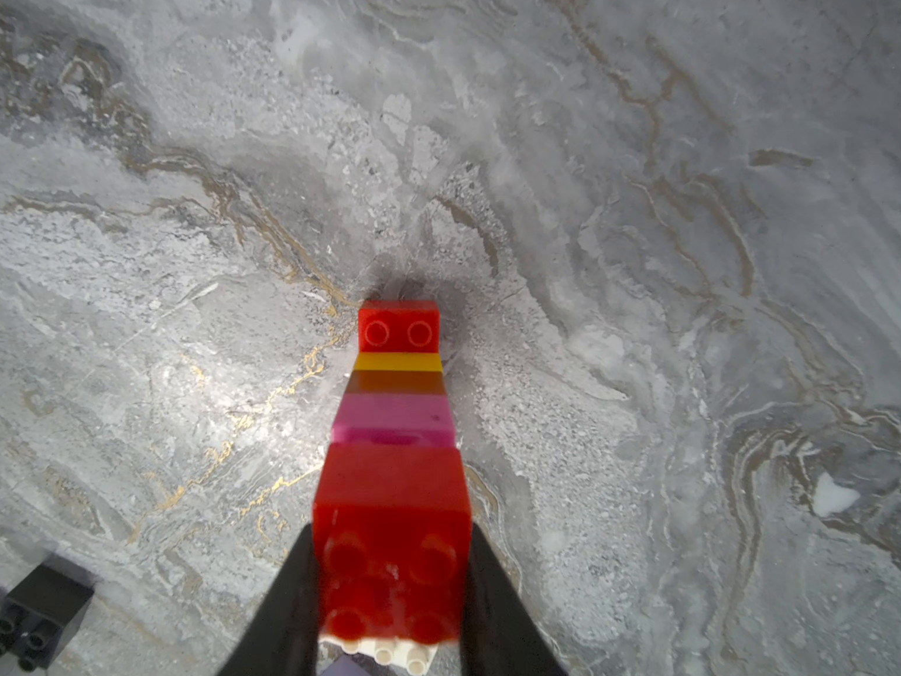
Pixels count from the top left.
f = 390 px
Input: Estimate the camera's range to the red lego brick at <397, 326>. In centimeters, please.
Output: Around 14.3 centimeters
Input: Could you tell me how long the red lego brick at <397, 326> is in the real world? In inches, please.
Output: Around 1.2 inches
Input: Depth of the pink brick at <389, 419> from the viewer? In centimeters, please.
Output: Around 10.4 centimeters
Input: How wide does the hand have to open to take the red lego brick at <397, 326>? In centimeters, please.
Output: Around 1.7 centimeters
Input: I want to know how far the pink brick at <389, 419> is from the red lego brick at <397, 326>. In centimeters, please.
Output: Around 4.5 centimeters
